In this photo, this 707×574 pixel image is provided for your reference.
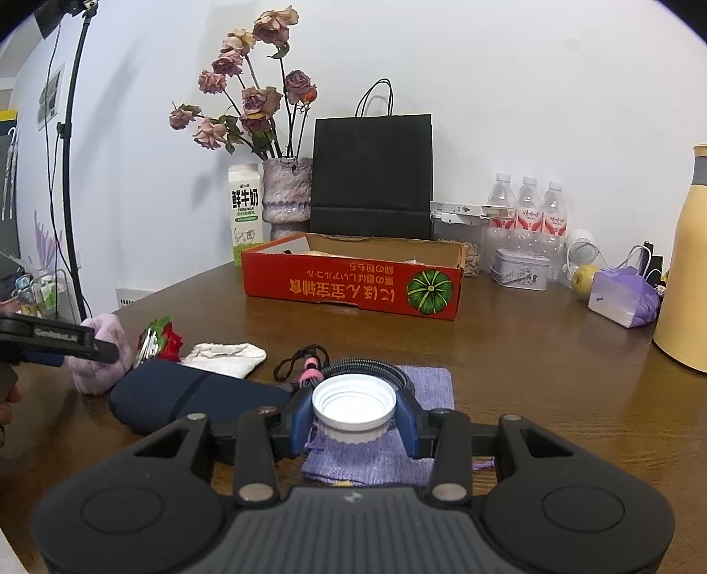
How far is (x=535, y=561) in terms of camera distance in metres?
0.034

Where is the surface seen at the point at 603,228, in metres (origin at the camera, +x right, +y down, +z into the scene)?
(0.592, -0.214, 0.594)

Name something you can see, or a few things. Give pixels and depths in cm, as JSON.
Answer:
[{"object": "purple cloth pouch", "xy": [389, 455], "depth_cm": 19.6}, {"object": "navy zip pouch", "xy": [195, 395], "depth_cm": 20.2}, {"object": "red cardboard box", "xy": [354, 283], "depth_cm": 44.4}, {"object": "white bottle cap", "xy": [354, 402], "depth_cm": 13.9}, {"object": "milk carton", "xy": [244, 208], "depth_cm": 67.4}]

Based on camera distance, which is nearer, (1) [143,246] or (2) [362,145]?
(2) [362,145]

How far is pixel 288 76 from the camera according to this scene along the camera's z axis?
0.513 m

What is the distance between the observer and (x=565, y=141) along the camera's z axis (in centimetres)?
55.3

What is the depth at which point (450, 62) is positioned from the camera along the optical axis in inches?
22.21

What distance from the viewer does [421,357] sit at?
333 mm

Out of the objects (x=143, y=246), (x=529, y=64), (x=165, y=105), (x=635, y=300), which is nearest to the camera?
(x=635, y=300)

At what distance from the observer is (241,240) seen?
698 millimetres

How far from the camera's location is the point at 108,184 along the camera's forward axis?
3.186 ft

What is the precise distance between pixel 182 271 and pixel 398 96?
0.849 metres

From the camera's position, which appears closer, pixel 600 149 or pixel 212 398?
pixel 212 398

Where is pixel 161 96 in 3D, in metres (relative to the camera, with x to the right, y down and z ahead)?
(-0.660, -0.758, 0.781)

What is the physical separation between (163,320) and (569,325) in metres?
0.523

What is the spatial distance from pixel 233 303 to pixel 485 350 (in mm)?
362

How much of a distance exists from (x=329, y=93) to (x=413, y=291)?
593mm

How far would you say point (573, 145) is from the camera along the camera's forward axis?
0.550 meters
